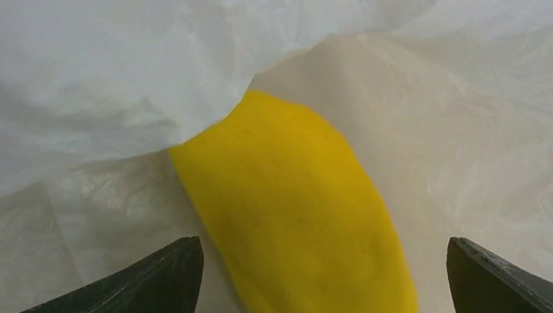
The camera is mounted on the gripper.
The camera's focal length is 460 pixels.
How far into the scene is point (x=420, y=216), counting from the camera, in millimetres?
241 millimetres.
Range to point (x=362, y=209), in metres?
0.177 metres.
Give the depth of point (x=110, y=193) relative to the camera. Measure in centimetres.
16.7 centimetres.
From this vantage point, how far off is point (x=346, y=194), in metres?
0.175 metres.
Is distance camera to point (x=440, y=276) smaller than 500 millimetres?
Yes.
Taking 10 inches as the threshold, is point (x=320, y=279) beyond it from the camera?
No.
